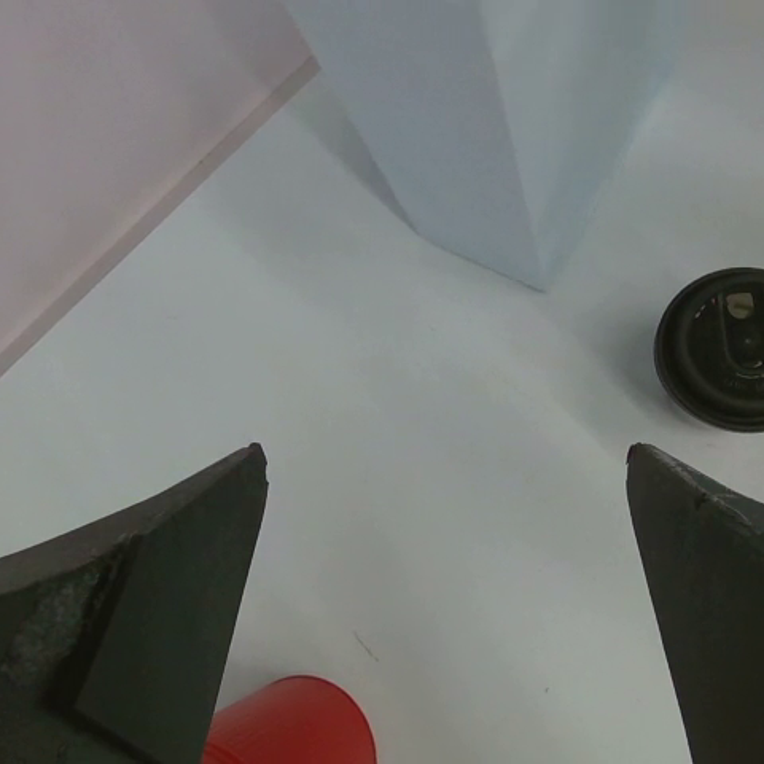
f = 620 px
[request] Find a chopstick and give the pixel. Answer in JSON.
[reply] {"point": null}
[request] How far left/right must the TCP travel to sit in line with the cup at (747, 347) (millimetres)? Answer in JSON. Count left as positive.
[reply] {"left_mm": -156}
